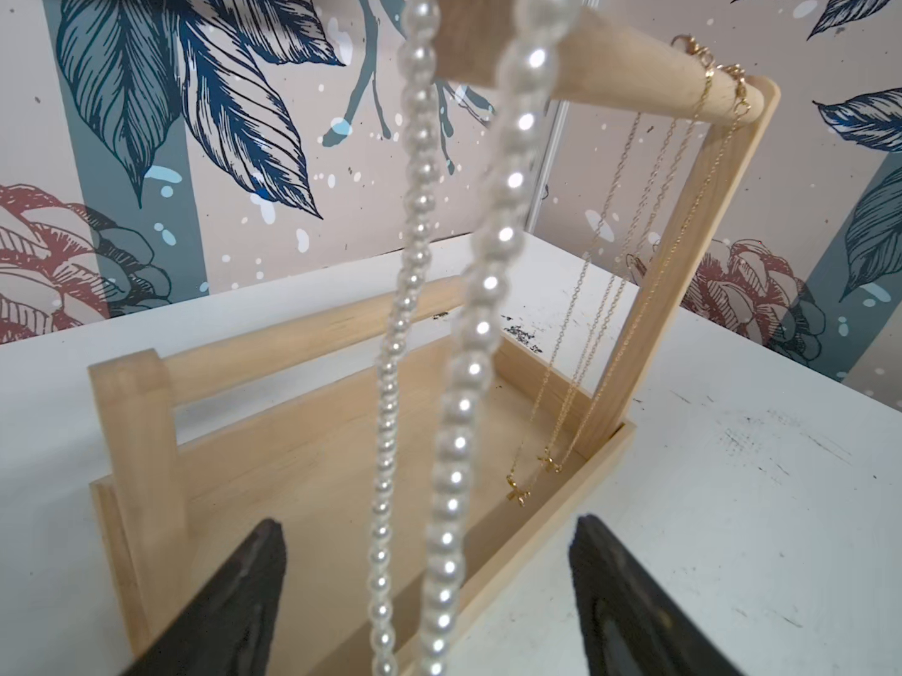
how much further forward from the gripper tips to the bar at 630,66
About 5.0 centimeters.

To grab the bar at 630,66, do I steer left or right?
Right.

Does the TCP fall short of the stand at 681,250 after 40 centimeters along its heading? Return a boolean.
False

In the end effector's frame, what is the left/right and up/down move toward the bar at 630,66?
4.8 centimeters to the right; 8.8 centimeters up.

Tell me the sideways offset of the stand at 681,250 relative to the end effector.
15.0 centimeters to the right.

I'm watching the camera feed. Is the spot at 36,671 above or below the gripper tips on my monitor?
Below.

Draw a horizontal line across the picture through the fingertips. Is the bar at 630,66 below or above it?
Above.

